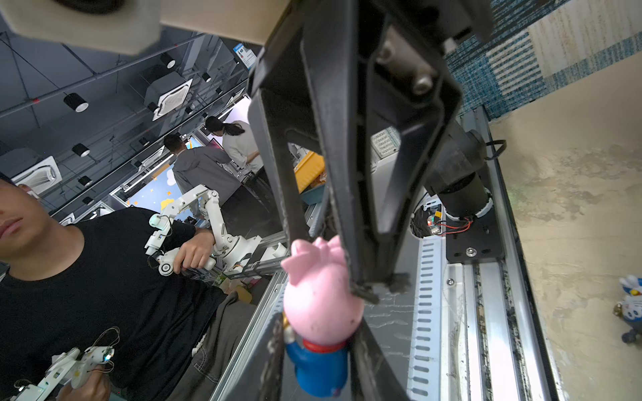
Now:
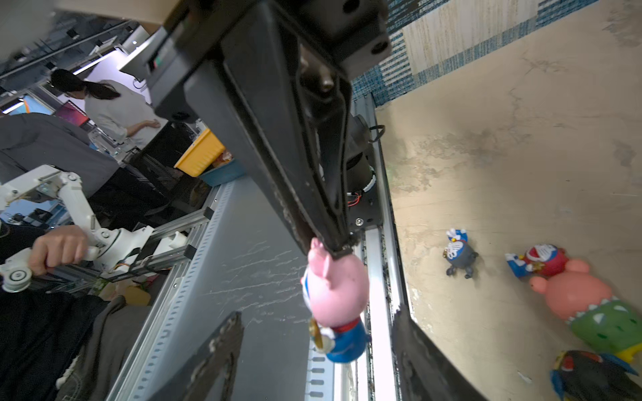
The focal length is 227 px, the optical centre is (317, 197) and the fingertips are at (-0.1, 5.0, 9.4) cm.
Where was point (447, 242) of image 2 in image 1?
[622, 294]
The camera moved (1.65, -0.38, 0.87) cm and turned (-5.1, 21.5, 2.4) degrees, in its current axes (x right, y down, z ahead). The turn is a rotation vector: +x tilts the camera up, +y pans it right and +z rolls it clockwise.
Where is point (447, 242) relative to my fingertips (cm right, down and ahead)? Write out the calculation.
Match in image 1: (622, 294)
Lens distortion: small
Corrected for the turn = (622, 294) rotated by (5.1, -21.5, -2.4) degrees = (456, 239)
Shift in x = 456 − 447 = 9 px, too small to triangulate
Estimated depth ≈ 29.3 cm
Right of the camera ≈ 16.9 cm
Down from the camera ≈ 5.4 cm
From the fingertips = (right, down, depth) − fingertips = (16.9, 5.4, 29.3) − (-0.1, 5.0, 9.4) = (17.0, 0.4, 19.9) cm
Between the fingers? no
